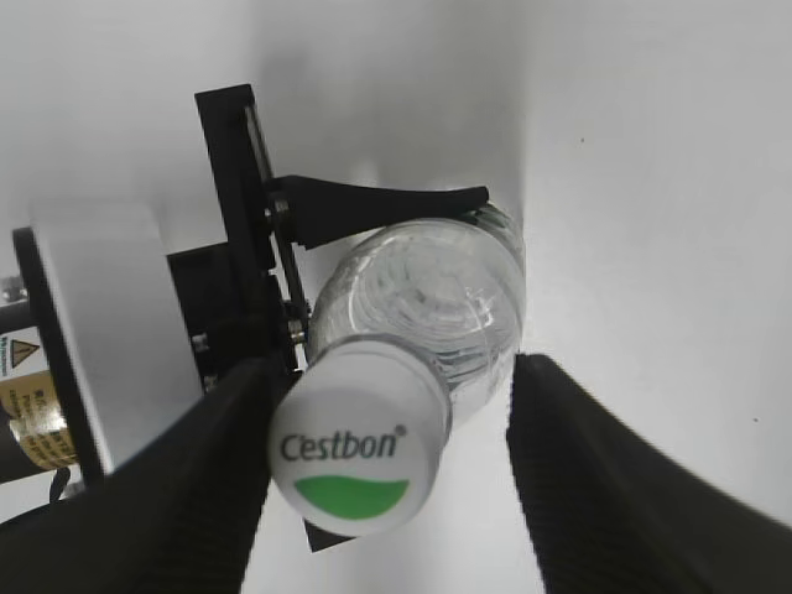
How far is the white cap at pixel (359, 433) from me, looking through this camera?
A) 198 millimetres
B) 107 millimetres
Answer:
B) 107 millimetres
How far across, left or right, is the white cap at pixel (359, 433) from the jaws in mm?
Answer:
6 millimetres to the left.
